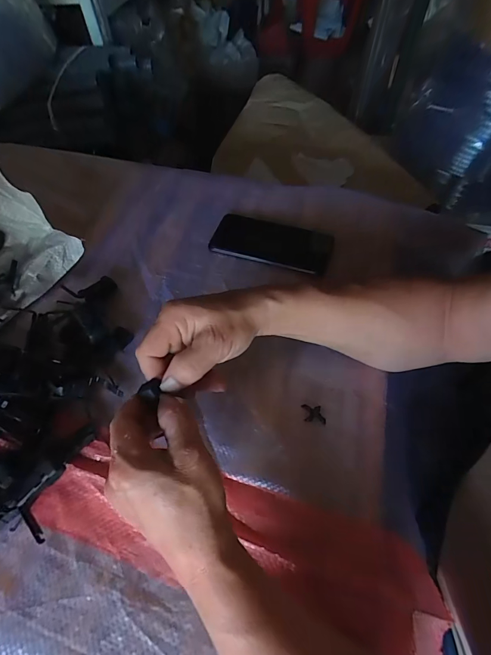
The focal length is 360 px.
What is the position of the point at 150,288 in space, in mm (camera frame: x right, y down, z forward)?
(-123, -51, 459)

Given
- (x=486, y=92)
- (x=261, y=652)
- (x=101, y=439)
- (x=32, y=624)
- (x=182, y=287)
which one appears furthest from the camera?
(x=486, y=92)

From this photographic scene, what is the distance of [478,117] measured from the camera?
28.77 inches

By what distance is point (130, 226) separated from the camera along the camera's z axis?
20.63 inches

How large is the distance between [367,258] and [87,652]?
577 millimetres

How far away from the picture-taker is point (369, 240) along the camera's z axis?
56.4 cm

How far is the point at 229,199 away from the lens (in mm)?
535

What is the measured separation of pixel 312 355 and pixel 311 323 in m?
0.07

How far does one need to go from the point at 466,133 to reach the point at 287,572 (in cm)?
88.9

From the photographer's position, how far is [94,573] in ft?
0.98

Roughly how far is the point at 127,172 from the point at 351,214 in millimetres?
360

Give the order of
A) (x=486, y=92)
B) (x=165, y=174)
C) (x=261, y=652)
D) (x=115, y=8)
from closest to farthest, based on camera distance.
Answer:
(x=261, y=652) < (x=165, y=174) < (x=486, y=92) < (x=115, y=8)

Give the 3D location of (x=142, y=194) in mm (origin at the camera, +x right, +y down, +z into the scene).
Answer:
(-160, -207, 551)

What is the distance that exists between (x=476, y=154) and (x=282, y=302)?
74.3 centimetres

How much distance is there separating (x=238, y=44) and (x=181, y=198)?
1.50m

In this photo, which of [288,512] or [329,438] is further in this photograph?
[329,438]

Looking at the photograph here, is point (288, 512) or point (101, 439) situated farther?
point (101, 439)

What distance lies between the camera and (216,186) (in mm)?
545

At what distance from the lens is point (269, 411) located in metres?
0.37

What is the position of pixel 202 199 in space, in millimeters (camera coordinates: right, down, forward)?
(-64, -192, 532)

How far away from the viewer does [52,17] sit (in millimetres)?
830

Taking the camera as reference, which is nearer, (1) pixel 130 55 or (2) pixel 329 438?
(2) pixel 329 438

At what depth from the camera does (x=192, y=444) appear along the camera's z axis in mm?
247
